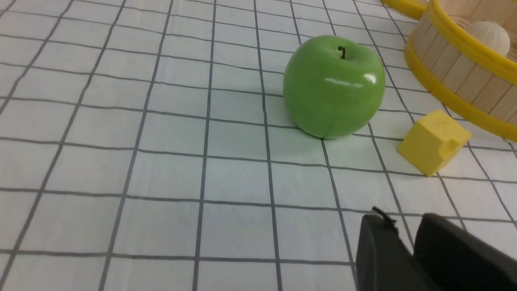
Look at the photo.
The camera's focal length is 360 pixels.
1. If you trim the photo inward from its right edge, which gets cut off first, the yellow foam cube @ column 435, row 140 or the green apple? Return JSON.
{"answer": "the yellow foam cube"}
2. Suppose the yellow foam cube @ column 435, row 140 gets bumped leftward in the photo. Does that move it toward the centre? Return JSON.
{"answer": "yes"}
